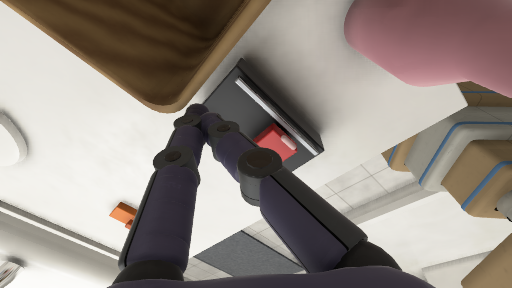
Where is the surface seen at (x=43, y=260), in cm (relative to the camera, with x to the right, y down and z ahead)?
(-60.9, 33.4, 58.3)

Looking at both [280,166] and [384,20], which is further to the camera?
[384,20]

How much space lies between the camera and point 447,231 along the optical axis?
5.301 ft

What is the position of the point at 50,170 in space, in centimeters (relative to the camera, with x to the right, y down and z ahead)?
(-36.4, 4.7, 36.0)

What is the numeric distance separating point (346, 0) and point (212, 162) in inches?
10.00

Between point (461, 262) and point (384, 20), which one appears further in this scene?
point (461, 262)

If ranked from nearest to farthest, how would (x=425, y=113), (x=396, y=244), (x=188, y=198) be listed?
1. (x=188, y=198)
2. (x=425, y=113)
3. (x=396, y=244)

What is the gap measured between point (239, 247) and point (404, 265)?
64.26 inches

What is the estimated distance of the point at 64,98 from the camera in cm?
27.1

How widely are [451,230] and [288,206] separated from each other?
227.0cm

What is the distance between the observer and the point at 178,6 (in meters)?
0.19

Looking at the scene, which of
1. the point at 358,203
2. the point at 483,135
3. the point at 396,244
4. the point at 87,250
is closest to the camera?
the point at 483,135

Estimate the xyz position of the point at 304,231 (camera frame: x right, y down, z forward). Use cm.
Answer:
(1.4, 2.6, 6.1)

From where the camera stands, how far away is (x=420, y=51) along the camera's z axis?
0.10 meters

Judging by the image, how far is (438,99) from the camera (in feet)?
0.75

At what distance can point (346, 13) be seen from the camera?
0.625 ft

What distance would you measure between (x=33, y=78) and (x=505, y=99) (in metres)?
1.12

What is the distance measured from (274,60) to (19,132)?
398mm

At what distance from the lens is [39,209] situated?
438 mm

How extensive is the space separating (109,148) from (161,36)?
9.59 inches

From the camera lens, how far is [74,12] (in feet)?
0.36

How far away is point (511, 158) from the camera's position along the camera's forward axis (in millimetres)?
501

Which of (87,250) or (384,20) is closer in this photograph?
(384,20)
